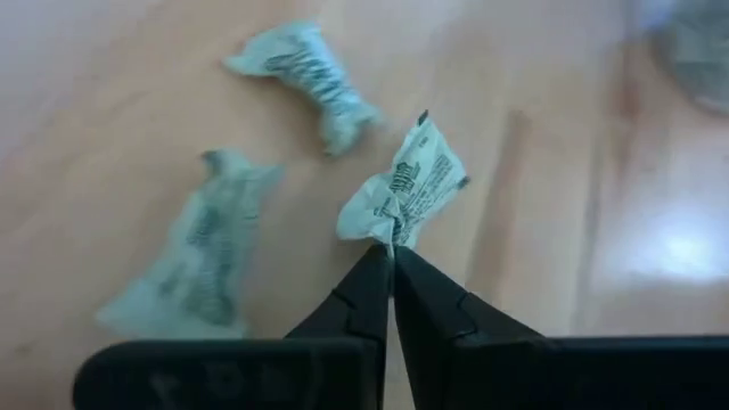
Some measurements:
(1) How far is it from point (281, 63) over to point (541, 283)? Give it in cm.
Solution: 11.7 centimeters
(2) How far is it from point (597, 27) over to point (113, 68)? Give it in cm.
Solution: 22.6 centimeters
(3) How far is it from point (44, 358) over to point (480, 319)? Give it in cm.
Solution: 9.6 centimeters
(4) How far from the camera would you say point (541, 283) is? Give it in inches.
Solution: 5.1 inches
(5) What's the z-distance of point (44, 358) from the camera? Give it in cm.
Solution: 8.4 centimeters
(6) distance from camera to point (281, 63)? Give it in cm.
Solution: 12.3 centimeters
